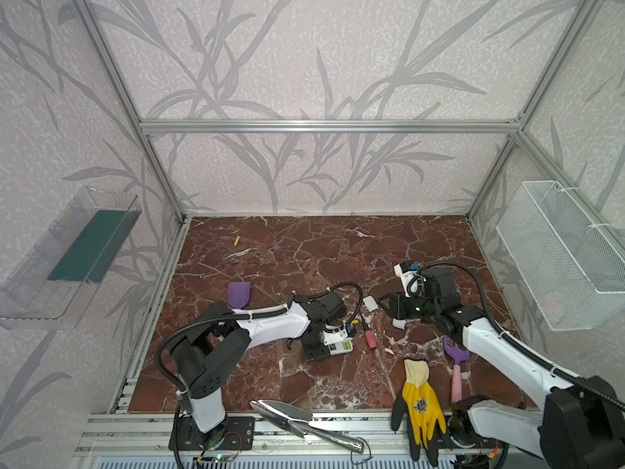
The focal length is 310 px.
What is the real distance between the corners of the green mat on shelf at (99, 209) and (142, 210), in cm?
12.9
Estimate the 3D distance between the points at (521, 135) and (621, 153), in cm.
31.1
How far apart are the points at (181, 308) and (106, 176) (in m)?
0.445
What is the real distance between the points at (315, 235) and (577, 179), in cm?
79.8
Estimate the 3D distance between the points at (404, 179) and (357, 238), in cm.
28.9
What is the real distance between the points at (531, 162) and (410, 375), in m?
0.717
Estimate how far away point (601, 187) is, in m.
0.730
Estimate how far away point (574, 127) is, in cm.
80.3
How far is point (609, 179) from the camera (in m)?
0.710
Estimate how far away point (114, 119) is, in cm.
88.2
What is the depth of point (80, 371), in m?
0.759
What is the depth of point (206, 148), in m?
1.058
